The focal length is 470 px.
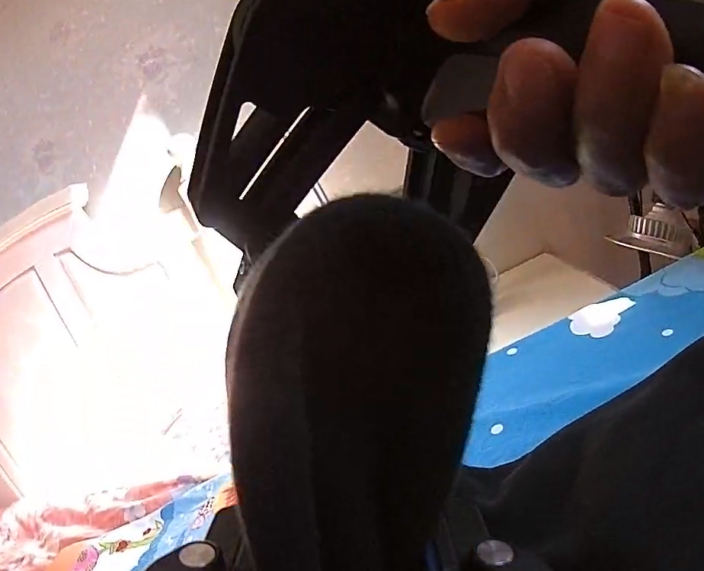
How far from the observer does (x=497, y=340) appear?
0.648m

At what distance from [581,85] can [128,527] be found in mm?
797

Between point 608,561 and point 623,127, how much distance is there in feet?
0.657

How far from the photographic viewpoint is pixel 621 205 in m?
0.880

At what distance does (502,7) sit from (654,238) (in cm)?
65.4

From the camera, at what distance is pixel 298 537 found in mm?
64

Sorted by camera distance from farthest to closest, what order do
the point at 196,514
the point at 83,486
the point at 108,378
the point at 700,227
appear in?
the point at 108,378, the point at 83,486, the point at 700,227, the point at 196,514

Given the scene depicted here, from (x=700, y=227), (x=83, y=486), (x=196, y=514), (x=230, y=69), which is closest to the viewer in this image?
(x=230, y=69)

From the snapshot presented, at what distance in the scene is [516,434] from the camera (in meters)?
0.386

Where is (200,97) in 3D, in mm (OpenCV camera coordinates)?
(-309, -400, 890)

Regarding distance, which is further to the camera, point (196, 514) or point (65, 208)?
point (65, 208)

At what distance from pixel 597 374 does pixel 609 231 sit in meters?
0.619

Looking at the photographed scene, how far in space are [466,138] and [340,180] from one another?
82.5 cm

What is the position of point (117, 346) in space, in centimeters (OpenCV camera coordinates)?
(-53.7, 12.7, 97.6)

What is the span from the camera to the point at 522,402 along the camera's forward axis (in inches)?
16.85

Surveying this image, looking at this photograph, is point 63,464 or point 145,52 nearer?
point 145,52

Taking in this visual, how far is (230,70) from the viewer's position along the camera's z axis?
0.372 ft

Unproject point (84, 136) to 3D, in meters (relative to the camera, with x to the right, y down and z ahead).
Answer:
(-0.605, -0.362, 0.919)

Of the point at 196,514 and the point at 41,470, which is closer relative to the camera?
the point at 196,514

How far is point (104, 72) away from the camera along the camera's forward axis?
2.896 ft

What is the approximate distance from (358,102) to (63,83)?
111.2 cm

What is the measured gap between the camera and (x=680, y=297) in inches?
17.24

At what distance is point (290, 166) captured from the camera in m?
0.142
